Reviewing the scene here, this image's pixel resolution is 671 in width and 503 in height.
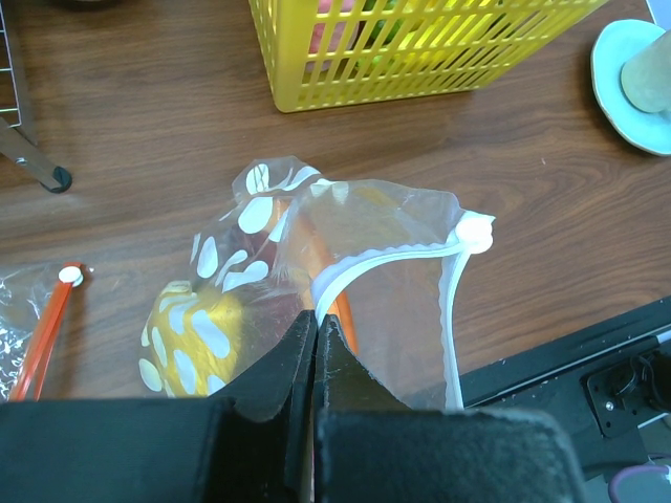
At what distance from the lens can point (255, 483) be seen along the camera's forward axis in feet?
0.166

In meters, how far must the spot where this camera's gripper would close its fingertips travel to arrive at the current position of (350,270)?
0.022

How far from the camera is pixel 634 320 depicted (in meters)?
0.500

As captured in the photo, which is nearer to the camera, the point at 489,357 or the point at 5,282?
the point at 5,282

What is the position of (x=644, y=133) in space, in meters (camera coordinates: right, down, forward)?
(0.402, -0.162, 0.538)

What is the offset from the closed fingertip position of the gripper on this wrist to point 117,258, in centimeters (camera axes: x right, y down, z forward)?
(-19.3, -2.1, 21.6)

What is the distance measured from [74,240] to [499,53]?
1.418 feet

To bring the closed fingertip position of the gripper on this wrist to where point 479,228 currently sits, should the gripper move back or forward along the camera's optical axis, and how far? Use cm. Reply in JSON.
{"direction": "forward", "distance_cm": 3.5}

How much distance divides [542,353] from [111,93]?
0.524 metres

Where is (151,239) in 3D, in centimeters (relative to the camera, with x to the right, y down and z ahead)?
(-17.5, -1.4, 37.4)

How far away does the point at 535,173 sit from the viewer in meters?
0.498

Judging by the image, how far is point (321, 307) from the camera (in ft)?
0.460

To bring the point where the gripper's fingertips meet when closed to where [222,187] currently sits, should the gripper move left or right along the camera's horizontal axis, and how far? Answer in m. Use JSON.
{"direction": "left", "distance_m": 0.108}

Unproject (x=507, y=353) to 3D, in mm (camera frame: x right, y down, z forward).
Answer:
(182, 108, 447)

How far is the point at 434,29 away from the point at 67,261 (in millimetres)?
363

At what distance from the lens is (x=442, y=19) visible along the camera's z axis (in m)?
0.306

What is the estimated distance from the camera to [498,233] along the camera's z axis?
1.540ft

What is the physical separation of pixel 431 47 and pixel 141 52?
0.923 ft

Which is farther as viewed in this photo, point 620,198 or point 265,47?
point 620,198

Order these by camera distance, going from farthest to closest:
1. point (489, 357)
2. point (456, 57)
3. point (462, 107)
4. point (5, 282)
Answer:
point (462, 107), point (489, 357), point (456, 57), point (5, 282)

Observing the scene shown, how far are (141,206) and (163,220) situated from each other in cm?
2.3

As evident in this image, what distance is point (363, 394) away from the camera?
82 mm

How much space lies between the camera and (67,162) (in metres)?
0.367

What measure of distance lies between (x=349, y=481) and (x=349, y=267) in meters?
0.120

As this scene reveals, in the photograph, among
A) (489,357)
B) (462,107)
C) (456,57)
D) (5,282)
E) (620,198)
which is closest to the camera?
(5,282)

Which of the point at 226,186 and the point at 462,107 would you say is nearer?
the point at 226,186

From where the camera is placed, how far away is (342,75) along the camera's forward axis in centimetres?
36.1
